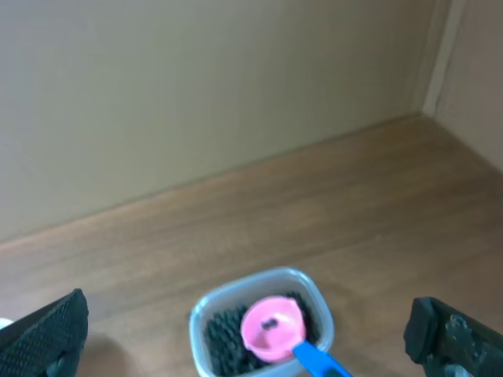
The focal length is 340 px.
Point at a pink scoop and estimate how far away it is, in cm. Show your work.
Pixel: (272, 324)
Endpoints: (242, 337), (303, 322)
Apparent size = √((303 − 242)² + (337 − 322)²) = 63 px
Real size ≈ 7.4 cm
Depth = focal length × real size / apparent size = 340 × 7.4 / 63 = 39.9 cm
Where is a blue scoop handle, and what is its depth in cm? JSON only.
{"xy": [316, 361], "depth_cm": 33.9}
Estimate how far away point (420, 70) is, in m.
0.671
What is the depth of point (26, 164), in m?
0.556
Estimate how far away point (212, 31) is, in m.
0.507
